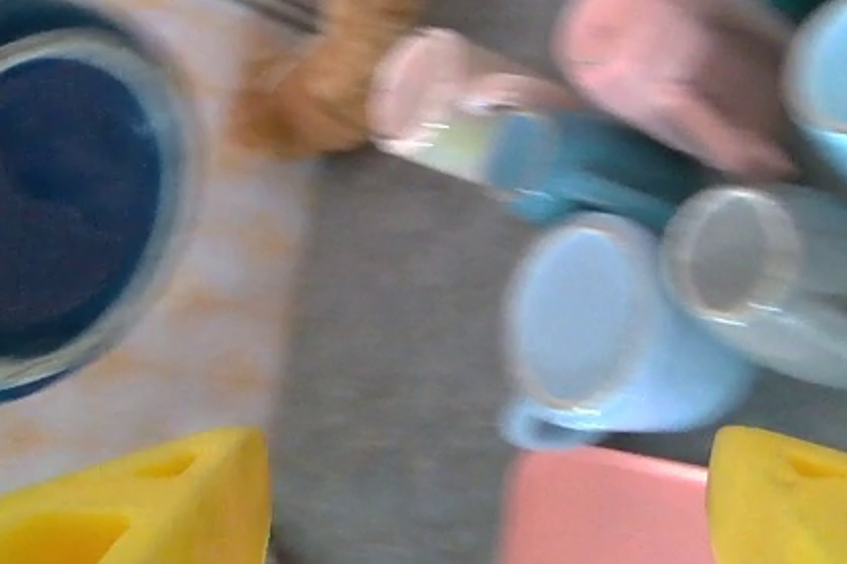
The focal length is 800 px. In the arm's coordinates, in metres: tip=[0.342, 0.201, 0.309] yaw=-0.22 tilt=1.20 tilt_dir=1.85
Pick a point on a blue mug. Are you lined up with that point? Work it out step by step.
Blue mug: at (3, 193)
Where the gripper would land, going straight down: right of the image
Gap right in the image ~ -0.077 m
Gap up in the image ~ 0.049 m
Image right, in the arm's axes = (cos(yaw), sin(yaw)) = (cos(-0.22), sin(-0.22)) = (0.976, -0.218)
Image up, in the arm's axes = (-sin(yaw), cos(yaw)) = (0.218, 0.976)
Move = gap right * image right + gap up * image up = -0.077 * (0.976, -0.218) + 0.049 * (0.218, 0.976) = (-0.064, 0.065) m
Target = tip + move = (0.342, 0.201) + (-0.064, 0.065) = (0.278, 0.266) m
Distance to move = sqrt((-0.064)**2 + 0.065**2) = 0.091 m
Lined up (within 0.02 m)? 0.091 >= 0.02, so no
